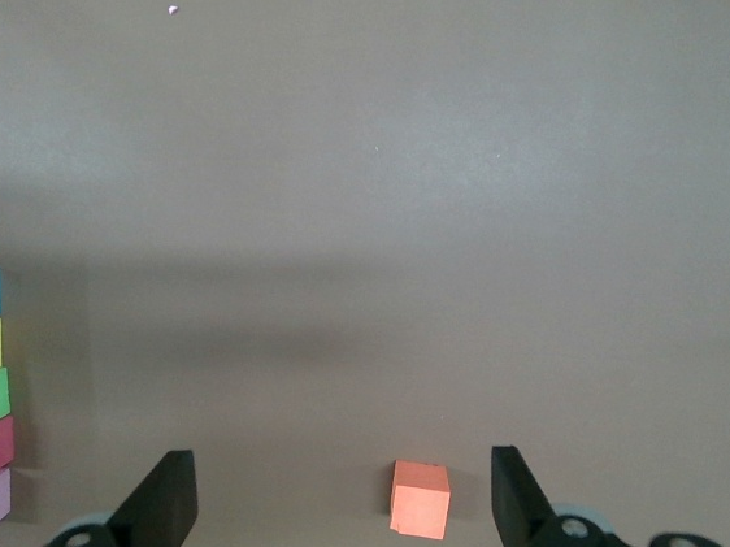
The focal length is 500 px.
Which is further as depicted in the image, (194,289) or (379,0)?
(194,289)

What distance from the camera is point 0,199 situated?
23.43 inches

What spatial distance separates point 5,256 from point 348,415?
452 mm

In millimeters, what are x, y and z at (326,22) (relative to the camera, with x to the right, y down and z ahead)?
(-42, -274, 546)

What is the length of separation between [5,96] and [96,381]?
0.35m

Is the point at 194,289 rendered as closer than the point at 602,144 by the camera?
No

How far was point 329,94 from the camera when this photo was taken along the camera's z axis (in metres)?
0.56

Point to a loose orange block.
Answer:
(420, 496)

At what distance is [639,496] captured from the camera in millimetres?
609

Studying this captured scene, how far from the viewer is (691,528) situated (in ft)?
2.01

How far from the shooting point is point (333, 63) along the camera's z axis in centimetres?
55.2

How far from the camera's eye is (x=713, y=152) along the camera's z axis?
0.54 meters

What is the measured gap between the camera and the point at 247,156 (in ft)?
1.88

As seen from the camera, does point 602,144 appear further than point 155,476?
Yes

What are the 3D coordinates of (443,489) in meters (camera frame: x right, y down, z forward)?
(0.089, 0.245, 0.568)

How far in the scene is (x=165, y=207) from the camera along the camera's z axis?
0.59 metres

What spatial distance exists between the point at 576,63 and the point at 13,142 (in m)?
0.64

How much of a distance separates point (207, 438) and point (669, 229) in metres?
0.60
